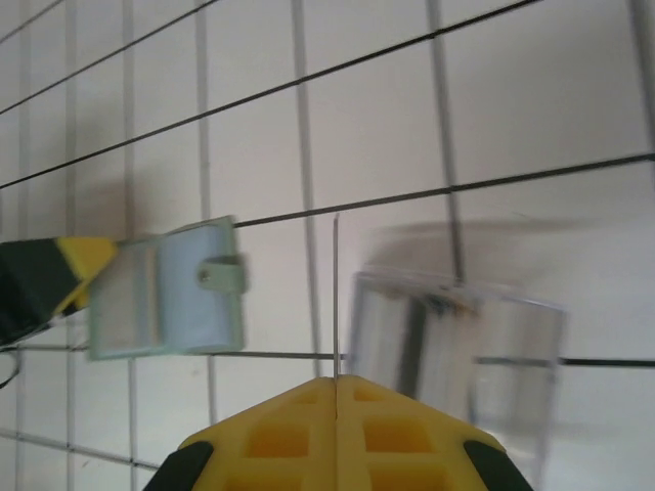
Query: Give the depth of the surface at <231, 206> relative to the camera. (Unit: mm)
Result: Roughly 324 millimetres from the viewpoint.
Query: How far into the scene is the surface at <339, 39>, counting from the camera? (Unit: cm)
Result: Somewhere near 28.5 centimetres.
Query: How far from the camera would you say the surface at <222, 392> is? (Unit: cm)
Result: Around 31.7 centimetres.
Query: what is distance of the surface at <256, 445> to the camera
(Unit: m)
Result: The surface at <256, 445> sits about 0.069 metres away.
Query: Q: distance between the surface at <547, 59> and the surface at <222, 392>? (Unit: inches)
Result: The distance is about 12.3 inches.
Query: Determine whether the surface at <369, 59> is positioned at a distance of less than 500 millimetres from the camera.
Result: yes
